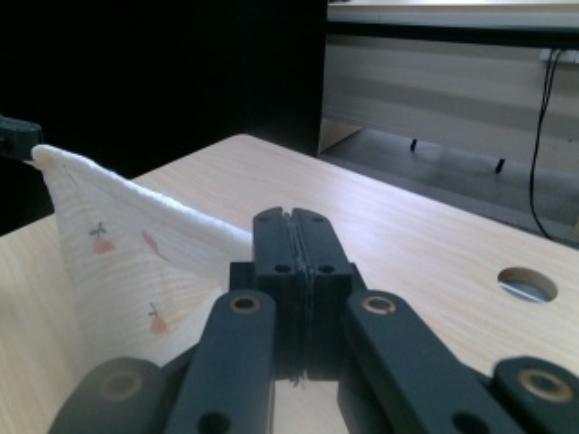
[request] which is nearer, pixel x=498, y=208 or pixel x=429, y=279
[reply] pixel x=429, y=279
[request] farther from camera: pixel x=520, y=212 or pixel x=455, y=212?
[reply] pixel x=520, y=212
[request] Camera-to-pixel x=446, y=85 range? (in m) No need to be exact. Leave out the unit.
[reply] 1.5
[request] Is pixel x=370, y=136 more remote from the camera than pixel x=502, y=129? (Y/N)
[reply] Y
